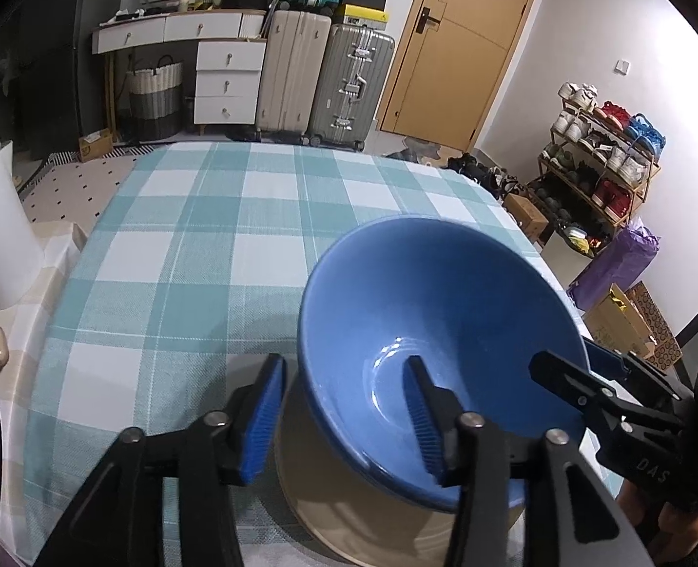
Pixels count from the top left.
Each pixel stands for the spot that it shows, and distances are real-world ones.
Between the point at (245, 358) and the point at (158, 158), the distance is 46.3 cm.
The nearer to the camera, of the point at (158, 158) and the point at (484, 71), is the point at (158, 158).
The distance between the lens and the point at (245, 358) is 26.8 cm.
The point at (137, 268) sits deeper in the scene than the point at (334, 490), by 11.3 cm.
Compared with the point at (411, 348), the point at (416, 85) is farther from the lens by 201.4 cm.
